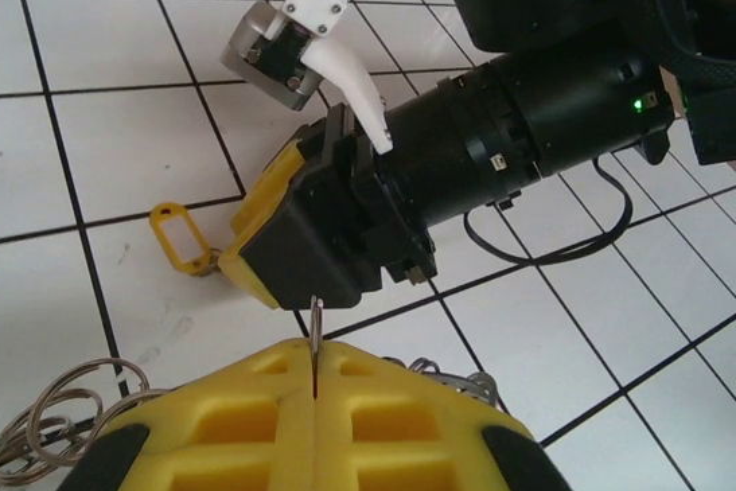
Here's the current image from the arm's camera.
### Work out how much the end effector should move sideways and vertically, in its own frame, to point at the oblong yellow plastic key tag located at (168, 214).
The in-plane displacement from the gripper axis to the oblong yellow plastic key tag located at (168, 214) amounts to 8.1 centimetres left and 8.8 centimetres down.

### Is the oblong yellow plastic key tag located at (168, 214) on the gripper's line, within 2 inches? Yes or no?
no

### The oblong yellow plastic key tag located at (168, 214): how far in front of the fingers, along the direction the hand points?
Along the tool axis, the oblong yellow plastic key tag located at (168, 214) sits beyond the tool tip by 19.9 centimetres.

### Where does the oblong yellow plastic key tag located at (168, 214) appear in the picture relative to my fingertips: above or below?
The oblong yellow plastic key tag located at (168, 214) appears above the fingertips in the picture.

